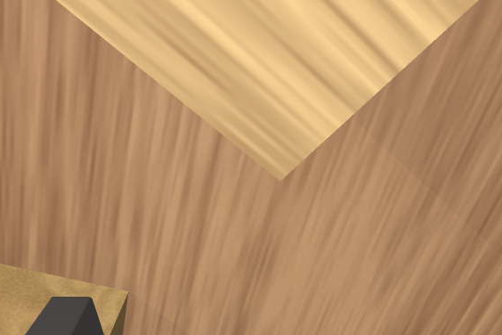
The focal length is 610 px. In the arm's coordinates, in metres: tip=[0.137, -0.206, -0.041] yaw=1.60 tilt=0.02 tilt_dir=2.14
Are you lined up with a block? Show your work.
Block: at (12, 314)
Spot straight below the gripper: (353, 228)
Offset right in the picture ≈ -0.063 m
Offset up in the picture ≈ -0.010 m
Picture right, in the arm's axes = (cos(yaw), sin(yaw)) = (cos(1.60), sin(1.60)) = (-0.029, 1.000)
Picture up, in the arm's axes = (-sin(yaw), cos(yaw)) = (-1.000, -0.029)
Move = offset right × picture right + offset up × picture up = -0.063 × (-0.029, 1.000) + (-0.010) × (-1.000, -0.029) = (0.012, -0.063) m
Target = tip + move = (0.137, -0.206) + (0.012, -0.063) = (0.149, -0.269) m
Length of the move = √(0.012² + (-0.063)²) = 0.064 m
Lined up (within 0.02 m)? 0.064 ≥ 0.02, so no
